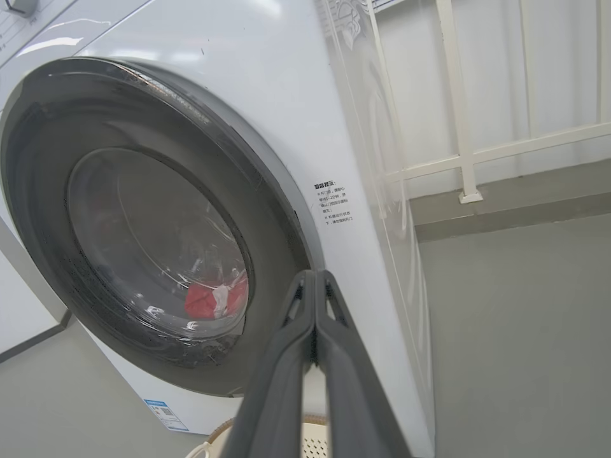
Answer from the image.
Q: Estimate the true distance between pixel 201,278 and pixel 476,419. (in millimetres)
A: Best guess: 562 millimetres.
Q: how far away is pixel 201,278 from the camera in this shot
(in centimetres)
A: Around 55.6 centimetres.
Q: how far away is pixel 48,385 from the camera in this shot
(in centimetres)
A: Depth: 113.2 centimetres.
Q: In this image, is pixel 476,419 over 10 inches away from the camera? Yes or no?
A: yes
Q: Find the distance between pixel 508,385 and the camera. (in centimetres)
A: It's 57.4 centimetres away.
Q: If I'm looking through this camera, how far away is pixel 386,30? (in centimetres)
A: The camera is 114.5 centimetres from pixel 386,30.
